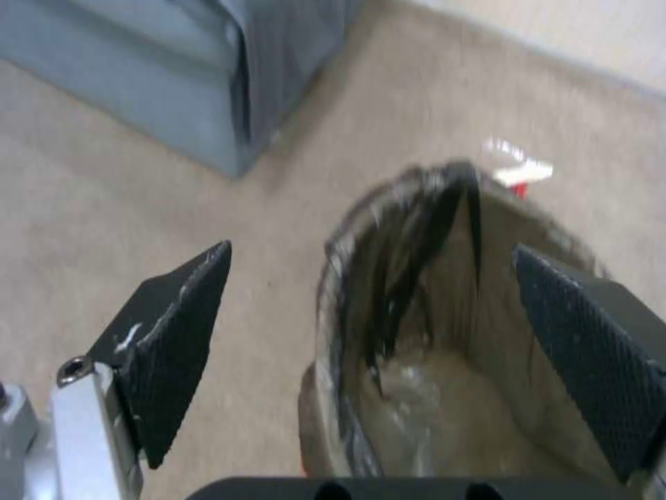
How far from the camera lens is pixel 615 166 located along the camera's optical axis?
2.463 feet

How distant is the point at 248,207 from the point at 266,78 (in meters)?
0.18

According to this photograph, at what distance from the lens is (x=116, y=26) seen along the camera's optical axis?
1.554ft

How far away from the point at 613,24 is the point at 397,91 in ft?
2.03

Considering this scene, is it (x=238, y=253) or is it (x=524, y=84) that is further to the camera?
(x=524, y=84)

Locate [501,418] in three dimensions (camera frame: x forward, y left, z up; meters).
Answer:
(0.358, -0.175, -0.127)

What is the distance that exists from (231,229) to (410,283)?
311 mm

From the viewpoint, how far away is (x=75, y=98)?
621 mm

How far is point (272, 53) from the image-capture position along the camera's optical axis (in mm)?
427

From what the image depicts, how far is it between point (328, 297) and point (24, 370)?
414 millimetres

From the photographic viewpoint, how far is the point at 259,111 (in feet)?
1.45

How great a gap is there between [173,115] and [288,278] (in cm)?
26.7

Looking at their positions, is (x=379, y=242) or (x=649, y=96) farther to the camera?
(x=649, y=96)

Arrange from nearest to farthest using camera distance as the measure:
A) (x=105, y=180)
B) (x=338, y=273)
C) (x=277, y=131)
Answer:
1. (x=338, y=273)
2. (x=105, y=180)
3. (x=277, y=131)

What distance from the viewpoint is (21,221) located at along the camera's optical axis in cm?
48.9

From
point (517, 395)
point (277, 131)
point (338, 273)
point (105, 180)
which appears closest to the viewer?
point (338, 273)

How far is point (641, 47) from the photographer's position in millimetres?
894

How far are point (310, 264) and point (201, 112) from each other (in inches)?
9.21

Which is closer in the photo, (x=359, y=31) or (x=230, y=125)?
(x=230, y=125)

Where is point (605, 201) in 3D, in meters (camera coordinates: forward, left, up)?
(0.690, -0.551, 0.083)

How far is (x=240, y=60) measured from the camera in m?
0.39

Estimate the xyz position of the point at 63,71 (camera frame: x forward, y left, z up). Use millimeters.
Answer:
(588, 472, 242)

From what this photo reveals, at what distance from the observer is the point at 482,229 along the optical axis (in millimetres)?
291
